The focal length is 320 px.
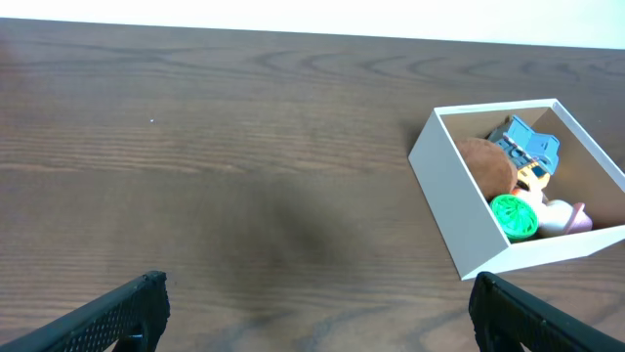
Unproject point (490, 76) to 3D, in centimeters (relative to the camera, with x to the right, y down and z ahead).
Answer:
(34.0, -19.3, 60.8)

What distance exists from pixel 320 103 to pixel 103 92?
13.73 inches

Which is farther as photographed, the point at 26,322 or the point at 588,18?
the point at 588,18

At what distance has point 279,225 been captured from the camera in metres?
0.40

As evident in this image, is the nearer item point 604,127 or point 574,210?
point 574,210

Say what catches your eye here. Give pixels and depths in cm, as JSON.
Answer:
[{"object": "container", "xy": [449, 196], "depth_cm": 37.7}]

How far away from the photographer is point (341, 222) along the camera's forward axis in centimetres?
40.5

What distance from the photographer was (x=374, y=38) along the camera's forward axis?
0.65 m

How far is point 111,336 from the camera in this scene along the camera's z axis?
72 mm

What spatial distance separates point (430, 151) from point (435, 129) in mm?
30

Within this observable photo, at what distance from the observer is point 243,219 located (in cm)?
39.6

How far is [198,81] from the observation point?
0.53 metres

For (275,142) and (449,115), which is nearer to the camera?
(449,115)

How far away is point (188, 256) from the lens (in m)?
0.36

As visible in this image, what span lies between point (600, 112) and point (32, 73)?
0.98m

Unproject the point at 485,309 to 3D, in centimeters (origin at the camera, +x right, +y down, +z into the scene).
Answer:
(4.9, 3.8, 9.0)

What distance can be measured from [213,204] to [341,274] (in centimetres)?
18.1

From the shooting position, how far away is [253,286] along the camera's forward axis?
1.153 ft
